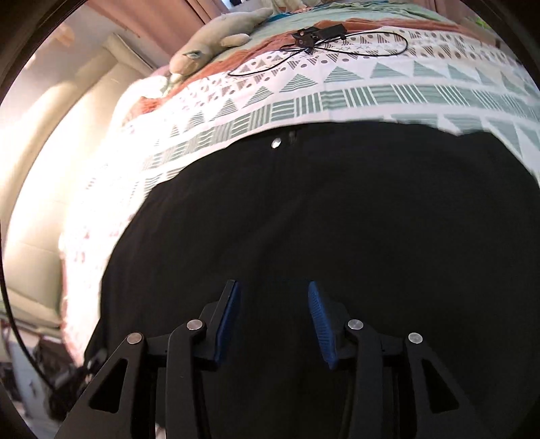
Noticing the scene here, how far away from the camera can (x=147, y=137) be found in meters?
0.536

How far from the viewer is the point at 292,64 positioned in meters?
0.352

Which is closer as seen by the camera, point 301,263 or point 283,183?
point 301,263

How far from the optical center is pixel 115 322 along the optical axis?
0.228m

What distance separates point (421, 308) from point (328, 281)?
8.0 cm

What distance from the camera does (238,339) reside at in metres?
0.159

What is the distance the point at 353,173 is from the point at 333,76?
0.248 m

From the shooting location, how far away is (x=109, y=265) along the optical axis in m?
0.288

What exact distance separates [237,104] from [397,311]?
43.3cm

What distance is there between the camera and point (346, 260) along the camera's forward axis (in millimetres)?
160

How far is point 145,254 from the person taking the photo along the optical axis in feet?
0.842

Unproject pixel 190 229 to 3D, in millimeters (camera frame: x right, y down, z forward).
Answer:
(-98, -3, 238)

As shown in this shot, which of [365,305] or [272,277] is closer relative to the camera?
[365,305]

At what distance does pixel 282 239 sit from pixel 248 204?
0.189ft

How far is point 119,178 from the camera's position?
1.746 feet

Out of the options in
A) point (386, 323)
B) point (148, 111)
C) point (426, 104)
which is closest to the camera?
point (386, 323)

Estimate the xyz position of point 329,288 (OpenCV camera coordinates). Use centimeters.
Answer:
(4.6, 4.4, 15.6)

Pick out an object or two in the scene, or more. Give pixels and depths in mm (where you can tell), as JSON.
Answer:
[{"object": "thin black cable", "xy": [358, 54]}, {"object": "beige plush toy", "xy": [219, 30]}, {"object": "large black fabric garment", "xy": [337, 220], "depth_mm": 176}]
